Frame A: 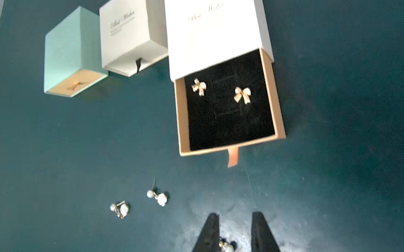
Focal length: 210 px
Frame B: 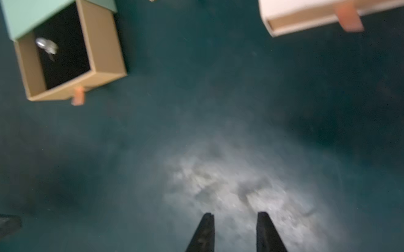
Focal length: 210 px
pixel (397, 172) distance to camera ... 4.9 inches
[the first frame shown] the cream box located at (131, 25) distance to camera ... 9.5 inches
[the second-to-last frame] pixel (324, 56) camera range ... 6.4 inches
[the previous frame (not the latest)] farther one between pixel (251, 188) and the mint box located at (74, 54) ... The mint box located at (74, 54)
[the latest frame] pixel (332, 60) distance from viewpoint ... 5.2 inches
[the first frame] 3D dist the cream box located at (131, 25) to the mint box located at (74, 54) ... 4.3 inches
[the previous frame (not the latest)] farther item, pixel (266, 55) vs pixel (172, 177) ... Pixel (172, 177)
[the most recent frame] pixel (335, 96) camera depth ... 5.3 inches
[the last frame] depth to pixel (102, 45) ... 7.2 inches
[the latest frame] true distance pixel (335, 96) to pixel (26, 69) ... 10.8 inches
